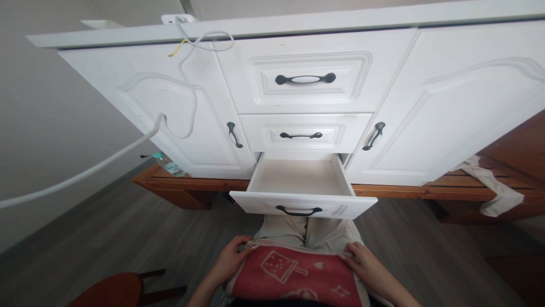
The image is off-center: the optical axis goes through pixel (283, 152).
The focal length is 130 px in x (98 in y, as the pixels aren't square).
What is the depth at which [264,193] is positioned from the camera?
0.374 m

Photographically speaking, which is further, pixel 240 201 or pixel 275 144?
pixel 275 144

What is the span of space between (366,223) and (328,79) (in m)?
1.212

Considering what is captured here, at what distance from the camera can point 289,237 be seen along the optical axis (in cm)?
42.8

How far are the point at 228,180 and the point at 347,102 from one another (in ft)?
2.415

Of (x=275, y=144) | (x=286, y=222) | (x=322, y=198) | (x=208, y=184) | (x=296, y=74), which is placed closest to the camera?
(x=296, y=74)

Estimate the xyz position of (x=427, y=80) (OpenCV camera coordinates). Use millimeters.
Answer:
(324, -214, 298)

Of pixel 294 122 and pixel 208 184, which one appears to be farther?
pixel 208 184

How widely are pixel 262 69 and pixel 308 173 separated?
52.8 cm

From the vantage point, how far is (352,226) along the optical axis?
1.614 feet

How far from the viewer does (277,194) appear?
37.4 centimetres

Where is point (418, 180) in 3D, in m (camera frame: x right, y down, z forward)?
(0.659, 0.191, 0.645)

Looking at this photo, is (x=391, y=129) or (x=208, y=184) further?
(x=208, y=184)

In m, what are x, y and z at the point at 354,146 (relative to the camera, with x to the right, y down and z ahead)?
(0.254, -0.023, 0.475)

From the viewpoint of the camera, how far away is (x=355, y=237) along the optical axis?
0.446m

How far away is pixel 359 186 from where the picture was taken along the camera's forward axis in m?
0.683

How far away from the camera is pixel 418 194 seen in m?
0.679

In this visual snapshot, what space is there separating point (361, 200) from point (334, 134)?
26.8 cm

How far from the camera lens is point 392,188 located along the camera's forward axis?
679mm

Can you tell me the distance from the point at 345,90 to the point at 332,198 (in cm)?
37.7

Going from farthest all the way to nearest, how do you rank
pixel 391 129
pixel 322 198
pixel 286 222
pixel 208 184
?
pixel 208 184
pixel 286 222
pixel 391 129
pixel 322 198

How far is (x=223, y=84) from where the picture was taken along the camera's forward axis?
338mm

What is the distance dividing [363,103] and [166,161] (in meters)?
1.009
